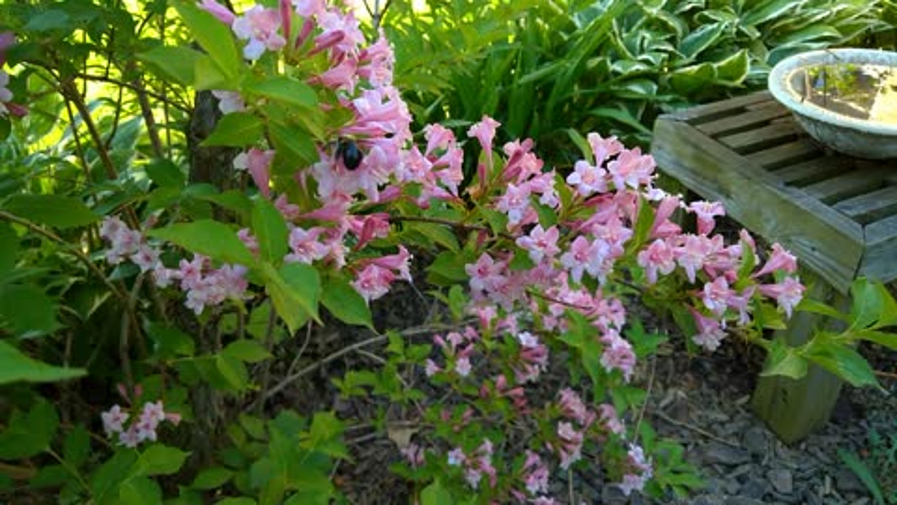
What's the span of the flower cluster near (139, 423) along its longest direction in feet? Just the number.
0.3

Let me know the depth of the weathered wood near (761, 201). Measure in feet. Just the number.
6.6

